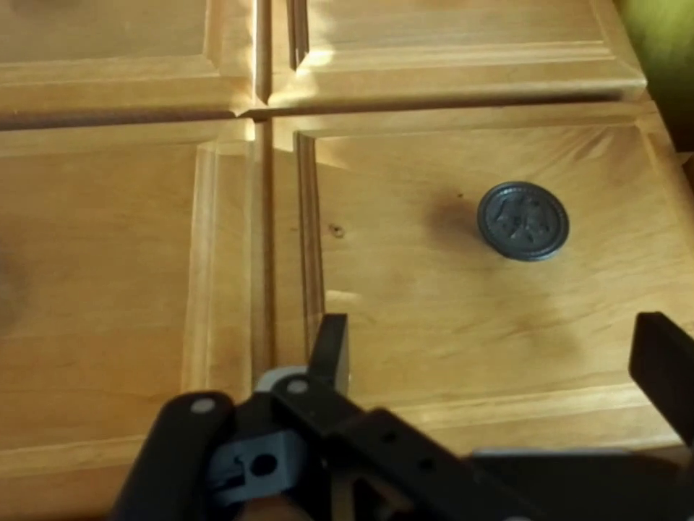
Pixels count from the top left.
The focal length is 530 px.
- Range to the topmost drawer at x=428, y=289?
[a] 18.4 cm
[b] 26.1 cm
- [a]
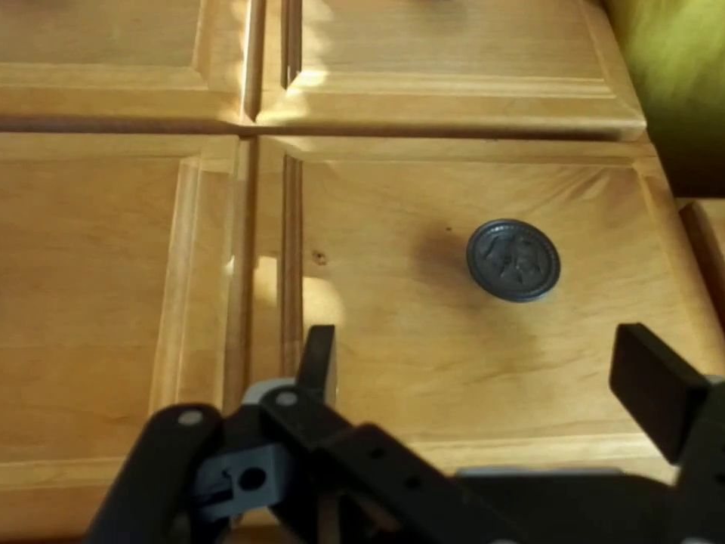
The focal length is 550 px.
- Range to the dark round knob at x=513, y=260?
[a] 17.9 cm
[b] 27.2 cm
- [a]
